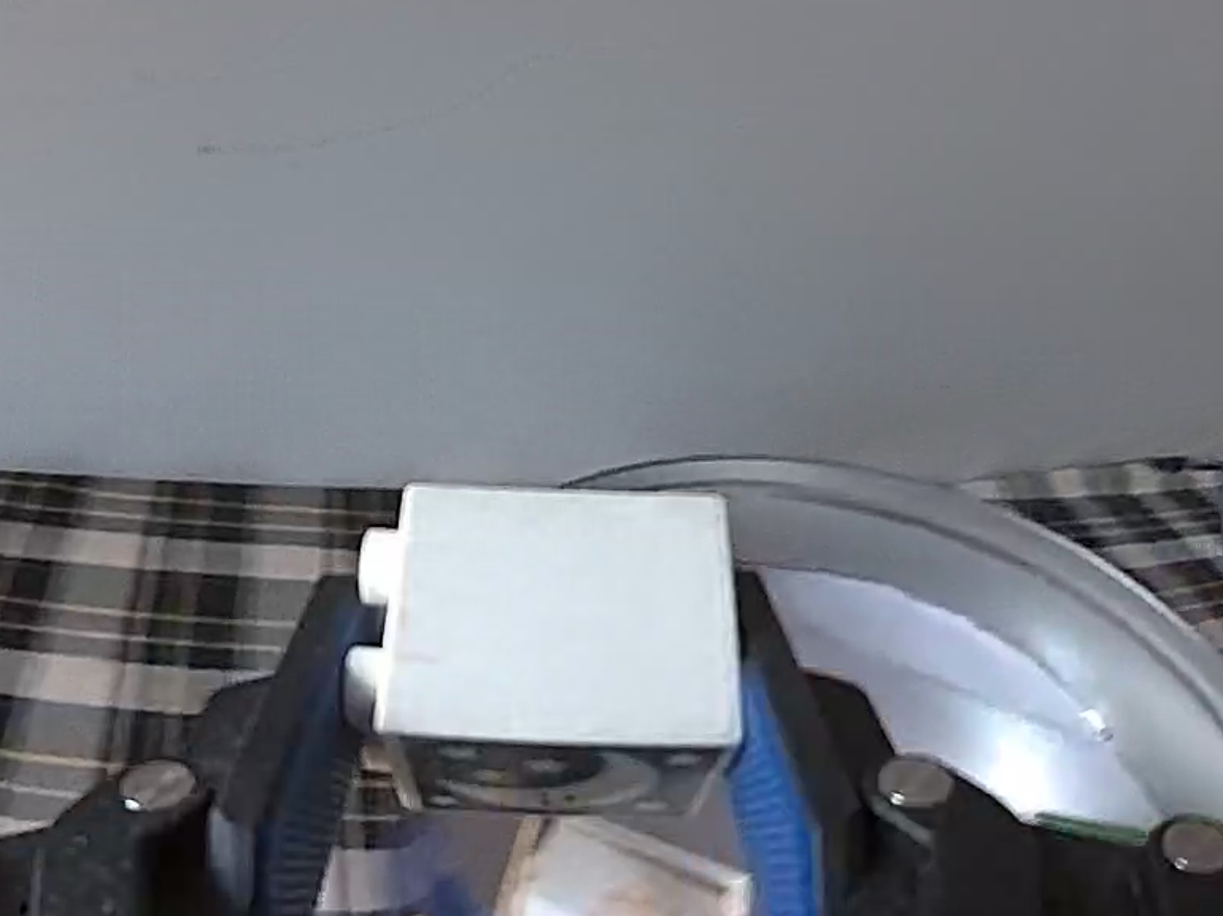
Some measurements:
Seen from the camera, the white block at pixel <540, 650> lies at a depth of 97 mm.
